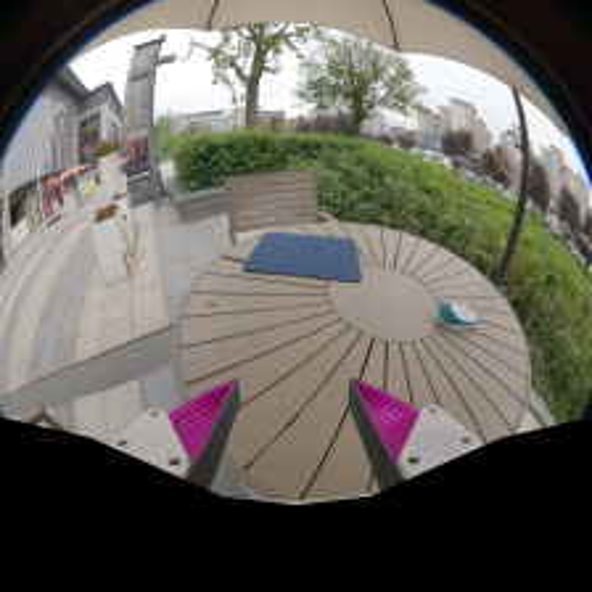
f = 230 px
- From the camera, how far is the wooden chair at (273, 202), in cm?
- approximately 106.9 cm
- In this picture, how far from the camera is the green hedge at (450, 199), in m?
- approximately 1.664 m
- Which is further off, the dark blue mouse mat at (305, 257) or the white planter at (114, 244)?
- the white planter
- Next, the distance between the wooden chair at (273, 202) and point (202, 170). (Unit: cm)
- approximately 239.4 cm
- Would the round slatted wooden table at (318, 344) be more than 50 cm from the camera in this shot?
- no
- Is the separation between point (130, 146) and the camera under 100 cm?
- no
